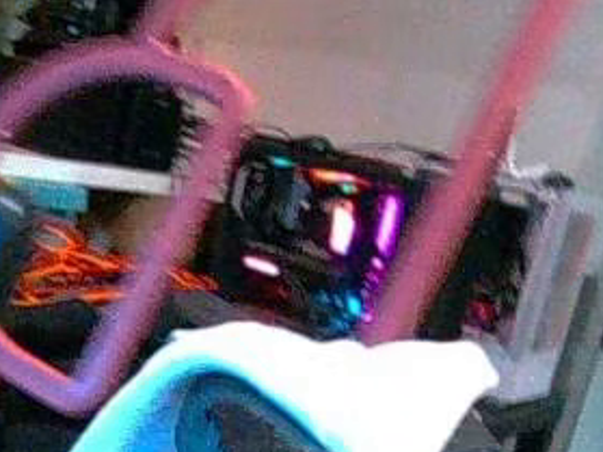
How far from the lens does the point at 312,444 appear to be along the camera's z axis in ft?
0.240

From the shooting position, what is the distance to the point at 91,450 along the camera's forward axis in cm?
10.4

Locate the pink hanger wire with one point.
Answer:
[515, 63]

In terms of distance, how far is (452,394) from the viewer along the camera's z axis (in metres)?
0.084

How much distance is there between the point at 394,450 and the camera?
0.243 ft

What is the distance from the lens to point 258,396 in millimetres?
82
